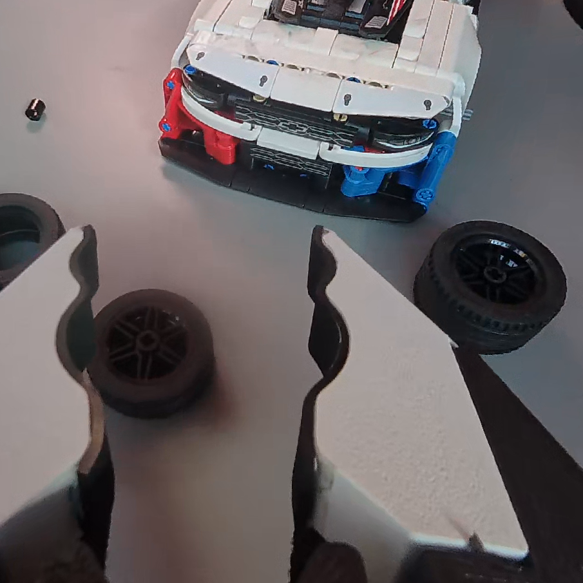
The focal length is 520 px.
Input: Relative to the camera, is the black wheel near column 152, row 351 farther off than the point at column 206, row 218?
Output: no
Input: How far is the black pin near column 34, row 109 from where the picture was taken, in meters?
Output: Roughly 0.227 meters.
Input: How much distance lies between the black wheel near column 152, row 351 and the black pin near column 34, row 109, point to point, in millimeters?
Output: 146 millimeters
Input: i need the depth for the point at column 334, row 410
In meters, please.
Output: Looks like 0.082 meters.
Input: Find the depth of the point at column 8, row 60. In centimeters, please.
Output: Estimated at 25.3 centimeters.
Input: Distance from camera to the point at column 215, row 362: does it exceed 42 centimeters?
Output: no
